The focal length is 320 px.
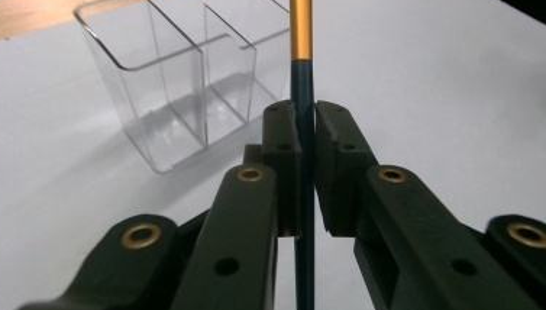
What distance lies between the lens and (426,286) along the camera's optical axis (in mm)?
51

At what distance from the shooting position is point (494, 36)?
42.2cm

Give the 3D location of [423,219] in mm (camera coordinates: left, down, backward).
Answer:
(-31, 13, -63)

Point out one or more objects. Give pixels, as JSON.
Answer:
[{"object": "slim stick", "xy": [301, 78]}]

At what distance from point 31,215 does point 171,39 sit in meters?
0.146

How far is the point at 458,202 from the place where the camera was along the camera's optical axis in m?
0.259

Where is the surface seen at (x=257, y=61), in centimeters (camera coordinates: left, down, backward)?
(1.1, -6.4, -21.8)

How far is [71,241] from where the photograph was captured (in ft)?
0.668

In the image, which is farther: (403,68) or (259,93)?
(403,68)

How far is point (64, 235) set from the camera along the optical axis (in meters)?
0.205

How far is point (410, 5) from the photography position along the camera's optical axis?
0.436 meters

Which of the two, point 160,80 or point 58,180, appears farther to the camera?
point 58,180

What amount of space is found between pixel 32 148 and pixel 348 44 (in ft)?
1.052

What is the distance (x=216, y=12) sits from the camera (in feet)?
0.790

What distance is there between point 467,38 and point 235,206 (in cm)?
46.5

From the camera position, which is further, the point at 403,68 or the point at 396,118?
the point at 403,68

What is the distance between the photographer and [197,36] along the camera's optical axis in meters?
0.246

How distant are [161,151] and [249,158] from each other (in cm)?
14.4
